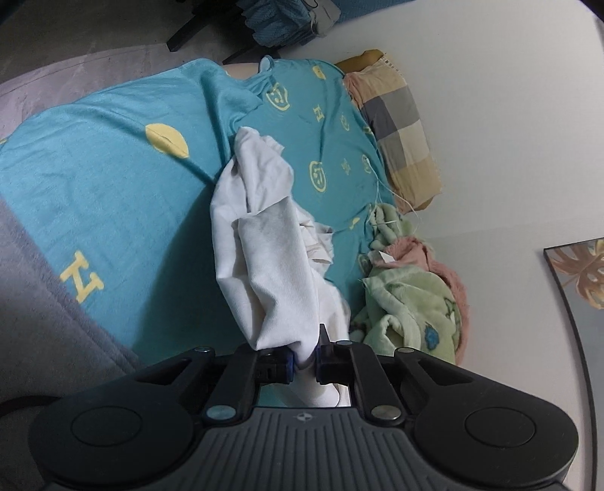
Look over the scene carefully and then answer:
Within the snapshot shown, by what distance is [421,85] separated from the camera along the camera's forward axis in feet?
3.589

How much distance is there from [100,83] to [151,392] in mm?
884

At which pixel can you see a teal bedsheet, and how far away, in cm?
(113, 196), 22.4 cm

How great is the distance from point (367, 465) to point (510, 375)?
1.071 metres

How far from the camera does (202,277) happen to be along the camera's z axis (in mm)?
312

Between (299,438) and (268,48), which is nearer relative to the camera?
(299,438)

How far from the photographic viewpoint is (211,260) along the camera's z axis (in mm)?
325

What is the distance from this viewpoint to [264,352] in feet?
0.344

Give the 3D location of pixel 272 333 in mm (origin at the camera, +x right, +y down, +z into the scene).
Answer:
(-13, 27, 109)

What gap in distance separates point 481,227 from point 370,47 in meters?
1.182

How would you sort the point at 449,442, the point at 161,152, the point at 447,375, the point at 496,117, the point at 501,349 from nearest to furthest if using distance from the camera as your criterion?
1. the point at 449,442
2. the point at 447,375
3. the point at 161,152
4. the point at 501,349
5. the point at 496,117

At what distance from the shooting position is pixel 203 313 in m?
0.306

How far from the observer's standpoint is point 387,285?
674mm

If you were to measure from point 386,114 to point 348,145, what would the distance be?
0.368 meters

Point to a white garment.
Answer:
[264,242]

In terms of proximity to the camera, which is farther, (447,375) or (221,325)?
(221,325)

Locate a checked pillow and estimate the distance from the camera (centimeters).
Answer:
(396, 125), 104.5 centimeters

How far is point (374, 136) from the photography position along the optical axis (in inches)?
39.80

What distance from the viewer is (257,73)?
0.491 meters

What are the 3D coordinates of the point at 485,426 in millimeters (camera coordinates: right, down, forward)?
(42, 38, 48)
